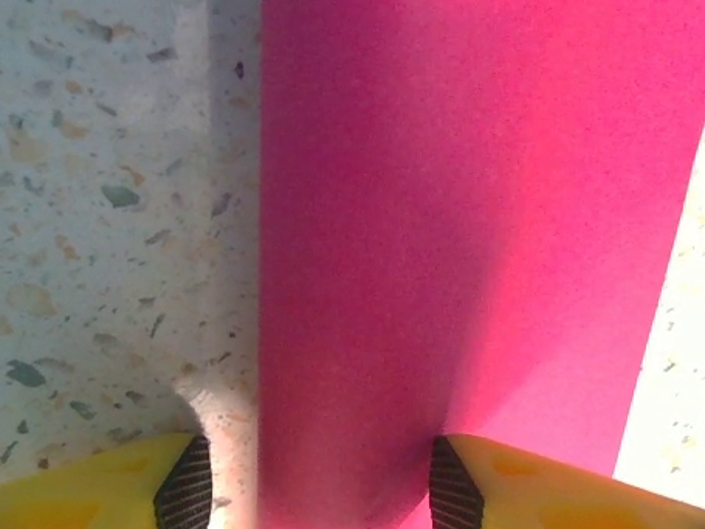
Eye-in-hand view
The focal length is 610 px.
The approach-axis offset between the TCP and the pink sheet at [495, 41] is 1.6 cm.
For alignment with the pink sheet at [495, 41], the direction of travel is right.
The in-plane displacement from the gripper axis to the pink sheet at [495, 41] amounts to 2.3 cm right and 6.0 cm up.
